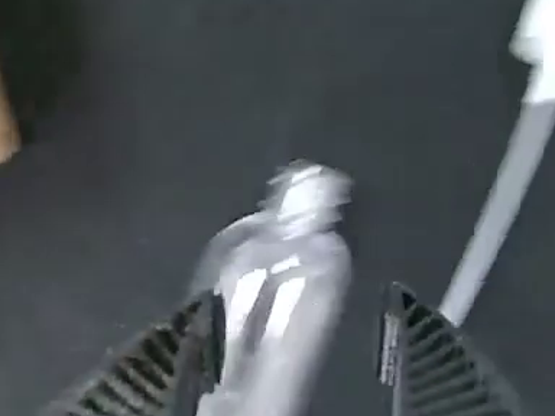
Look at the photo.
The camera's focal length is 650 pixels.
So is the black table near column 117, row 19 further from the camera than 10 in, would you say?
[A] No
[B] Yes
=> A
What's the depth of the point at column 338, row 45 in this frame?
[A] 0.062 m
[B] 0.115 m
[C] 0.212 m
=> C
